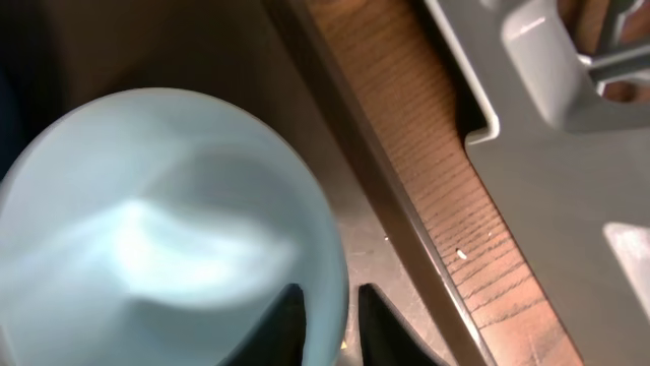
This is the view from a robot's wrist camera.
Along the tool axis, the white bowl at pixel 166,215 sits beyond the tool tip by 4.3 cm.
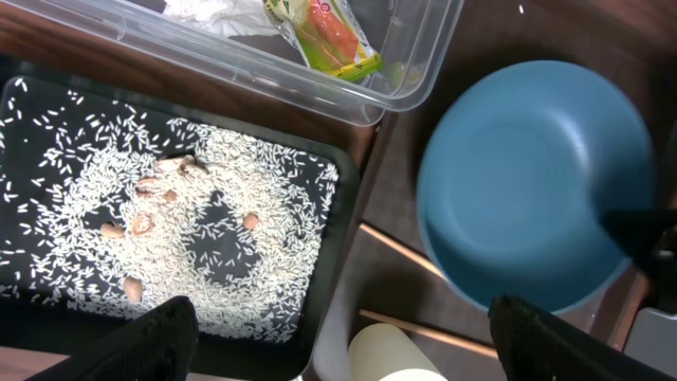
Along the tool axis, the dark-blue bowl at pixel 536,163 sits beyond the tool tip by 22.4 cm.
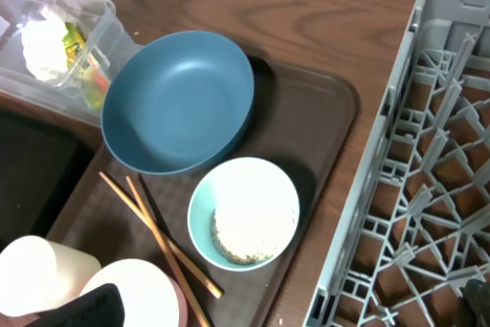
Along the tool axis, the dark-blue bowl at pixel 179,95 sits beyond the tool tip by 41.1 cm.
